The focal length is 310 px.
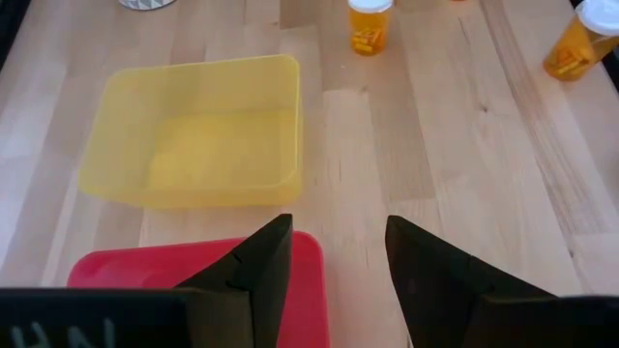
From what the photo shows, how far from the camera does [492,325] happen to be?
0.168 ft

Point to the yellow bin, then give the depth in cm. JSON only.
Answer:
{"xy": [198, 145], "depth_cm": 33.1}

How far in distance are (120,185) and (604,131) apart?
449 millimetres

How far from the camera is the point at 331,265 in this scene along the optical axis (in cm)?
27.0

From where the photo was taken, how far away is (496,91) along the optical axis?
1.034 ft

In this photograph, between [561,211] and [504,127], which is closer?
[561,211]

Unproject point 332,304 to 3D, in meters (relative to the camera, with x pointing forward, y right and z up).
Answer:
(0.257, 0.016, -0.105)

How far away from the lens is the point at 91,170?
26.3 centimetres

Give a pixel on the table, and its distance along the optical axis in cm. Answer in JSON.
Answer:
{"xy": [455, 145], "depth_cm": 29.8}

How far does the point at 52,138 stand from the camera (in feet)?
1.189

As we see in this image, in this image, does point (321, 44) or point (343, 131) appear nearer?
point (343, 131)

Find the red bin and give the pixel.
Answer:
(159, 268)

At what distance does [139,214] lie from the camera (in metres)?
0.311

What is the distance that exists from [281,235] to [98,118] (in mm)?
276

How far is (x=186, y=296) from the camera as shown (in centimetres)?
3.8

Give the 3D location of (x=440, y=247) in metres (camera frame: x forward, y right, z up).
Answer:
(0.078, 0.032, -0.018)

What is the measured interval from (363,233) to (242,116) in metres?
0.178

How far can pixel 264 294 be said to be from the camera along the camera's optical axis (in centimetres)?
7.0

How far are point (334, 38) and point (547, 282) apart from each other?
320mm

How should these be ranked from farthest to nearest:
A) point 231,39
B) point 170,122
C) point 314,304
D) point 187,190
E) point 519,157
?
point 231,39 → point 170,122 → point 519,157 → point 187,190 → point 314,304
